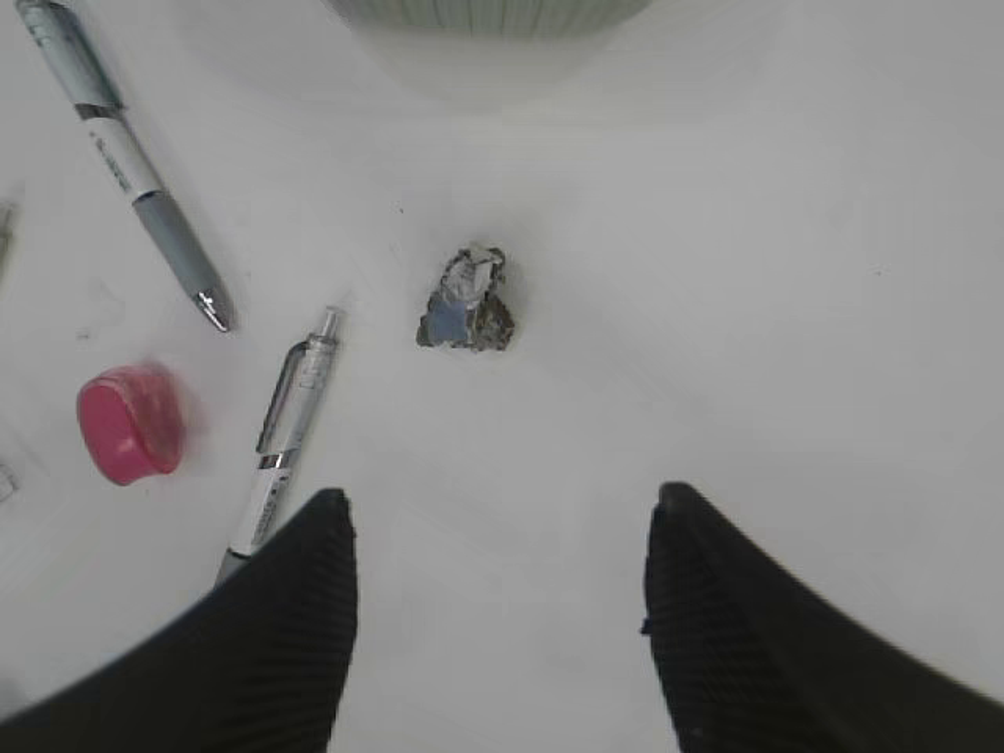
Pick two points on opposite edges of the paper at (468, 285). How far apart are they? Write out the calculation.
Real size ≈ 3.6 cm
Endpoints: (464, 348), (472, 246)
Apparent size = √((472 - 464)² + (348 - 246)²) = 102 px
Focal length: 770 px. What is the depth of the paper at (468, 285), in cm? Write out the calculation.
Distance = focal length × real size / apparent size = 770 × 3.6 / 102 = 27.2 cm
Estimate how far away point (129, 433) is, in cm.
25.6
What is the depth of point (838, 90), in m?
0.29
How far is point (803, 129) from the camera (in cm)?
29.4
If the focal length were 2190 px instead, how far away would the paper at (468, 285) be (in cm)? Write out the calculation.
Distance = focal length × real size / apparent size = 2190 × 3.6 / 102 = 77.3 cm
